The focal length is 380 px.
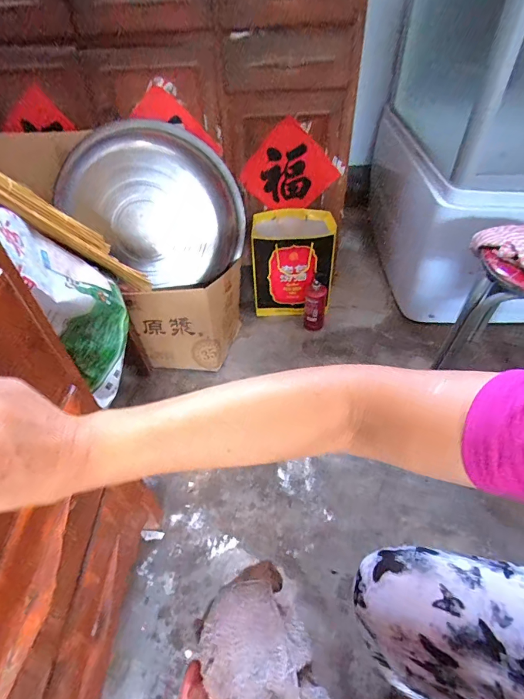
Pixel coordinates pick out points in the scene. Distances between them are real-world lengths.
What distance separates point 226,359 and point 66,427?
3.148 ft

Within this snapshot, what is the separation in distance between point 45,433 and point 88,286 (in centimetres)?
43.8

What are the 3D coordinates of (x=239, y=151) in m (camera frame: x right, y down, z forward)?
(-0.068, -0.613, 1.183)

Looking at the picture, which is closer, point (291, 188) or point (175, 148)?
point (175, 148)

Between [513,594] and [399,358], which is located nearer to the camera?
[513,594]

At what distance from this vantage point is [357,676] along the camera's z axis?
697mm

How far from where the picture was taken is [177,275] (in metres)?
1.058

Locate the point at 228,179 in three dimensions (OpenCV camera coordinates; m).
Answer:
(-0.097, -0.488, 1.098)

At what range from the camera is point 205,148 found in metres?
1.055

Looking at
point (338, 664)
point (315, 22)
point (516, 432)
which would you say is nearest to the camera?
point (516, 432)

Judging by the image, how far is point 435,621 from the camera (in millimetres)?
399

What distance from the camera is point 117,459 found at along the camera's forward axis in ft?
0.981

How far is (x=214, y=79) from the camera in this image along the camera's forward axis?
1010 millimetres

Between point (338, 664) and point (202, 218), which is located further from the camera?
point (202, 218)

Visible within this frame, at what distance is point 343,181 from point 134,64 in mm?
644

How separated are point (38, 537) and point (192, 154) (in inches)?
36.76

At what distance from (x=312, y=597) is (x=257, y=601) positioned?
0.587m

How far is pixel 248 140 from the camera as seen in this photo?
1140 mm

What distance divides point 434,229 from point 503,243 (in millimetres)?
319

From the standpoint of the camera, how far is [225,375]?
1205 mm

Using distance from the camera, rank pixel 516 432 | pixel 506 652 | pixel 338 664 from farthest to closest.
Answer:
pixel 338 664 > pixel 506 652 > pixel 516 432

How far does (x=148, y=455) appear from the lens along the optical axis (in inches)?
12.07

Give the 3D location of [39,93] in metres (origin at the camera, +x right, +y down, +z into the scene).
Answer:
(-0.574, -0.662, 0.988)
